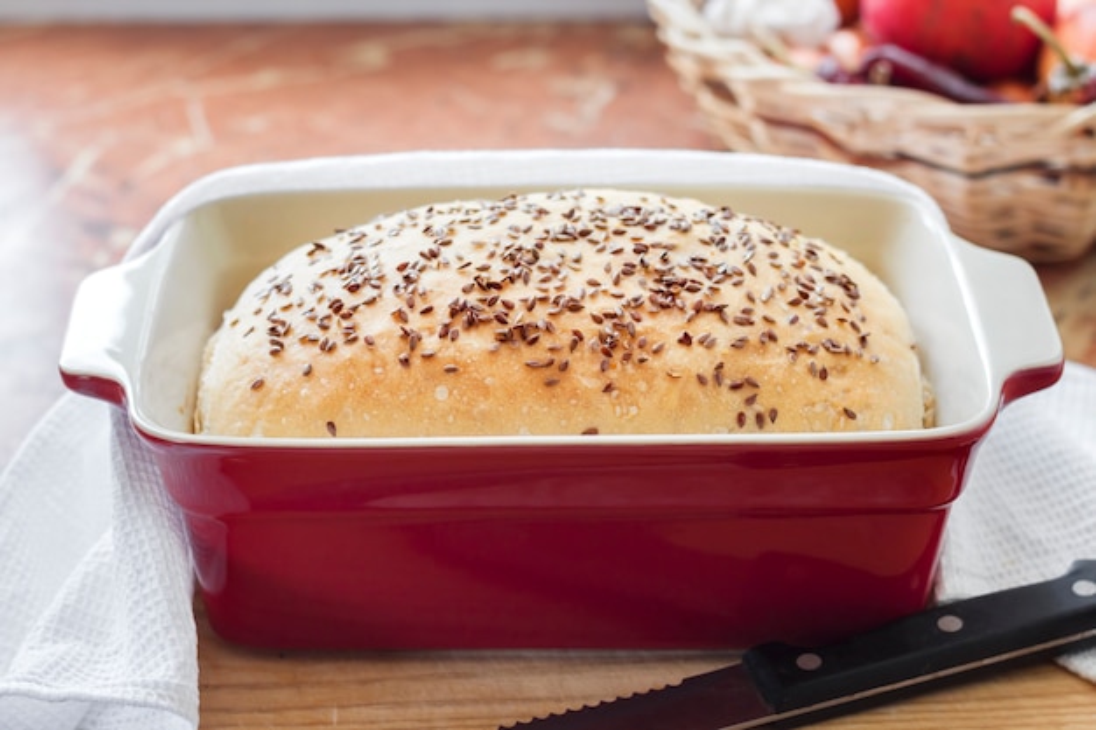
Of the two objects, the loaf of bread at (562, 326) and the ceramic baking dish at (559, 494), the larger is the ceramic baking dish.
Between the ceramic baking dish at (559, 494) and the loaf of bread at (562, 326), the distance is 7 centimetres.
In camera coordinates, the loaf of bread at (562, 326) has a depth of 66 centimetres.
